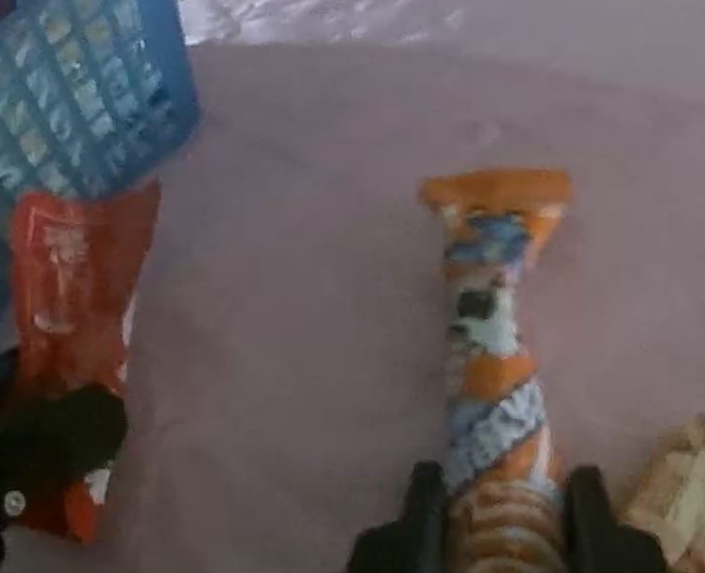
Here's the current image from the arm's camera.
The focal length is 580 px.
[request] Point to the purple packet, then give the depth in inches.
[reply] purple packet not visible
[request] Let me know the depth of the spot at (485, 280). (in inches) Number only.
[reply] 5.2
